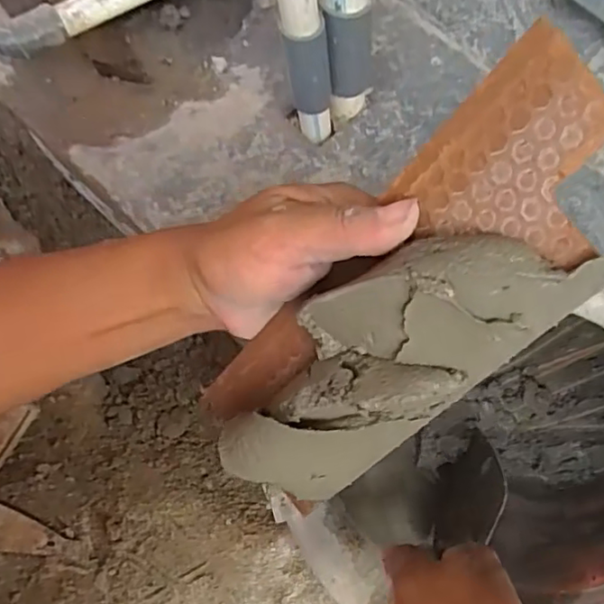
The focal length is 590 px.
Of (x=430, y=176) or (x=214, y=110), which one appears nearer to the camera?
(x=430, y=176)

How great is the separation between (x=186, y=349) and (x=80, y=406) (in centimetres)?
12.4

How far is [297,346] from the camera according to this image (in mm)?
303

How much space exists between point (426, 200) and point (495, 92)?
0.156ft

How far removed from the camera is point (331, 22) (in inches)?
22.60

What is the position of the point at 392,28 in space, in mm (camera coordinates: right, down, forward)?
(114, -307, 733)

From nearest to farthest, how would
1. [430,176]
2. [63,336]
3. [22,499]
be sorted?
1. [430,176]
2. [63,336]
3. [22,499]

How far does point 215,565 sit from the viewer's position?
1.880 ft

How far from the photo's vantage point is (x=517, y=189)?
0.228 metres

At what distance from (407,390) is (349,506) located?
0.202 meters

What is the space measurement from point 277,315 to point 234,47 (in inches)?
20.61

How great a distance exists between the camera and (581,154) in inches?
8.44

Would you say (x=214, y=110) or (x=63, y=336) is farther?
(x=214, y=110)

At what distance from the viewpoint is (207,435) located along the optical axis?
0.659 meters

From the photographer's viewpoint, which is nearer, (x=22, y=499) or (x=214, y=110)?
(x=22, y=499)

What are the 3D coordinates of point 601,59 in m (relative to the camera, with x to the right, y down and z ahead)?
(0.351, -0.277, 0.684)

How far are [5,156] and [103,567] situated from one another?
0.539m

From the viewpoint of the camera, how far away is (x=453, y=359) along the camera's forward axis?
0.242 metres

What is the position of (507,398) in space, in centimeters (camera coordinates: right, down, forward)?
(17.8, 8.3, 47.7)

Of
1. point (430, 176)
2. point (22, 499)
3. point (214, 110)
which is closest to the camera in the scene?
point (430, 176)

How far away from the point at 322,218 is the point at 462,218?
58mm

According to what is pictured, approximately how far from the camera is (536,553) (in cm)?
41.0

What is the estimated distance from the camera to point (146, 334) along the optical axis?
313mm
